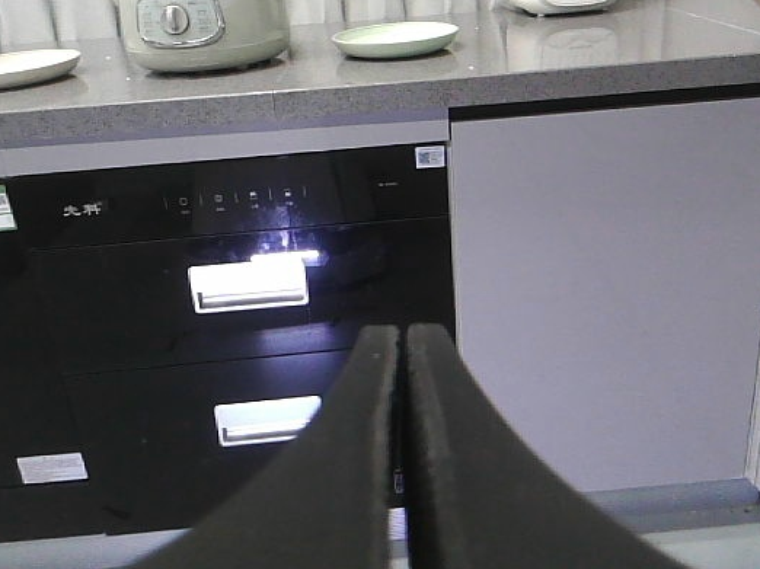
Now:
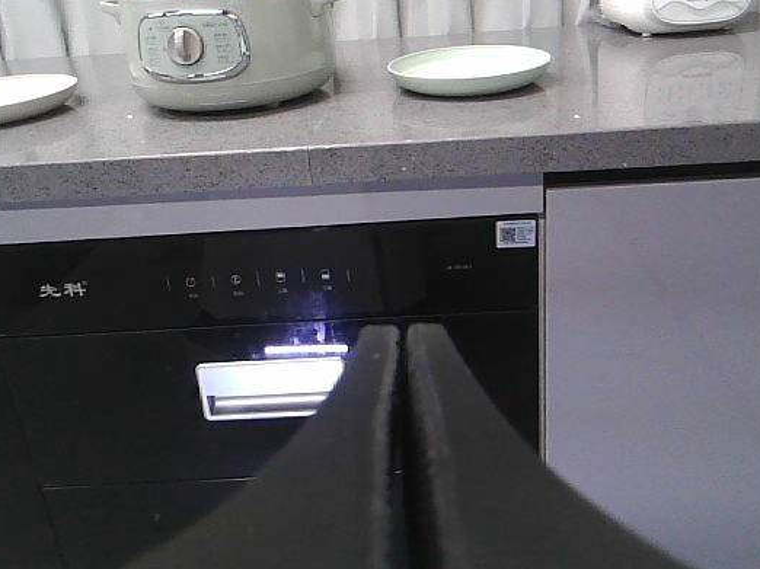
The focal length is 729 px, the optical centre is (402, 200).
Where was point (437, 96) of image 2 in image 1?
[371, 59]
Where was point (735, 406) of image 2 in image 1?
[598, 287]
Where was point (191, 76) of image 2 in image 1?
[179, 43]
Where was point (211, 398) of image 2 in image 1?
[200, 294]
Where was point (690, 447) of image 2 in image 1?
[568, 321]
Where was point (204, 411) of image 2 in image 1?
[194, 305]
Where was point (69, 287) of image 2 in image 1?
[87, 207]
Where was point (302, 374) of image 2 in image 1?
[271, 274]
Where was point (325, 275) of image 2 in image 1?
[287, 193]
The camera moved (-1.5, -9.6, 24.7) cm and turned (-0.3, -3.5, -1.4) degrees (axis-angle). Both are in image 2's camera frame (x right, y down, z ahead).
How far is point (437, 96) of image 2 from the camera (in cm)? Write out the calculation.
Match in image 1: (371, 59)
Lens distortion: small
Without the rotation = (371, 59) rotated by (0.3, 3.5, 1.4) degrees = (419, 55)
Shift in y = 55 − 96 = -41 px
Pixels from centre = 55 − 200 = -145 px
Depth = (focal length × move down − pixels from centre × move ahead) / shift = (729 × (-9.6) − (-145) × 24.7) / (-41) = (-6998.4 − (-3581.5)) / (-41) = -3416.9 / (-41) = 83.3 cm
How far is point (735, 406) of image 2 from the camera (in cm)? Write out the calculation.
Match in image 1: (598, 287)
Lens distortion: small
Without the rotation = (598, 287) rotated by (0.3, 3.5, 1.4) degrees = (644, 290)
Shift in y = 290 − 406 = -116 px
Pixels from centre = 290 − 200 = 90 px
Depth = (focal length × move down − pixels from centre × move ahead) / shift = (729 × (-9.6) − 90 × 24.7) / (-116) = (-6998.4 − 2223) / (-116) = -9221.4 / (-116) = 79.5 cm
